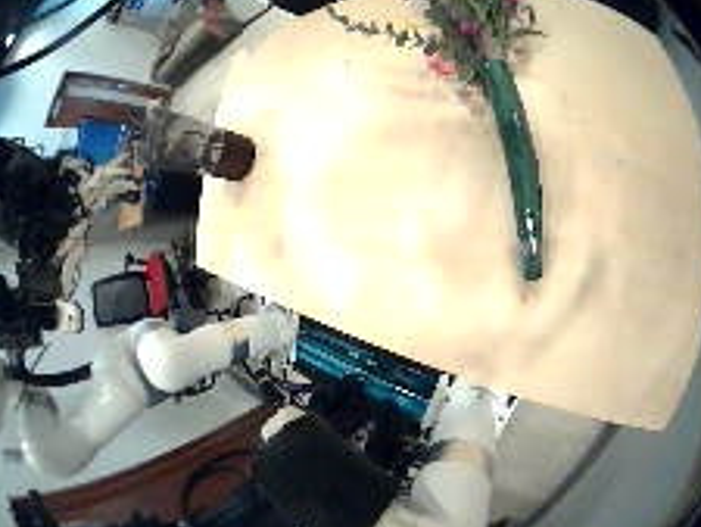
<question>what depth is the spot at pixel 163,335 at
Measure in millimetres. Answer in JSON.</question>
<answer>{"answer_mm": 316}</answer>
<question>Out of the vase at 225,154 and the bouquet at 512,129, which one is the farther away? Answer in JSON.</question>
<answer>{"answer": "vase"}</answer>
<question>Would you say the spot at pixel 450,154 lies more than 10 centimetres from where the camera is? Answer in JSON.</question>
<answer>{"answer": true}</answer>
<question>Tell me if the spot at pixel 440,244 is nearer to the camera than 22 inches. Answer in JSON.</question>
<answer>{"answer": true}</answer>
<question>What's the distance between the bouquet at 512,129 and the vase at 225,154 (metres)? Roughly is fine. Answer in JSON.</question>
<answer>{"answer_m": 0.53}</answer>
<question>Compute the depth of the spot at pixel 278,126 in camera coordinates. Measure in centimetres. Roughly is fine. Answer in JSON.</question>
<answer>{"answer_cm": 48}</answer>
